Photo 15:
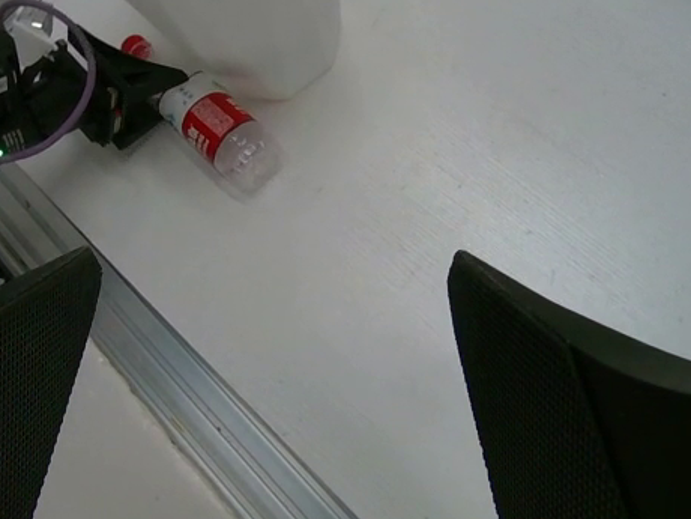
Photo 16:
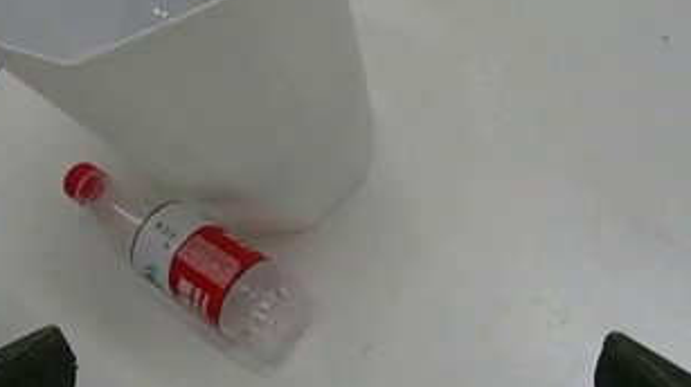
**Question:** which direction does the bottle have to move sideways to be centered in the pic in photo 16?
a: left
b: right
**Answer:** b

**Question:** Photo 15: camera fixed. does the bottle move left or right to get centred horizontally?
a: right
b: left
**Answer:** a

